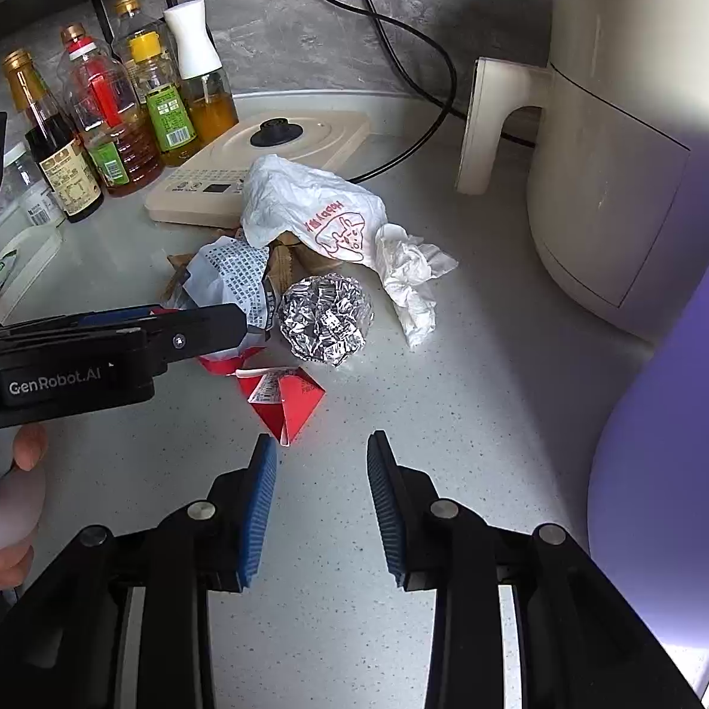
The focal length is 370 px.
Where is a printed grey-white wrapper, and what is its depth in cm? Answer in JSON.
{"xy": [230, 278], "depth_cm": 17.6}
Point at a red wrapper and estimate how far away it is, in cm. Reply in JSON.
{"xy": [286, 400], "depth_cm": 17.0}
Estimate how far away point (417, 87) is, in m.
0.307
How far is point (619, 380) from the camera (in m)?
0.168
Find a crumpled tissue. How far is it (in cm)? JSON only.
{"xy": [409, 278], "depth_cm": 19.7}
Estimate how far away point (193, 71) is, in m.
0.324
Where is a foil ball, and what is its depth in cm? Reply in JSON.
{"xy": [325, 317], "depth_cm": 18.0}
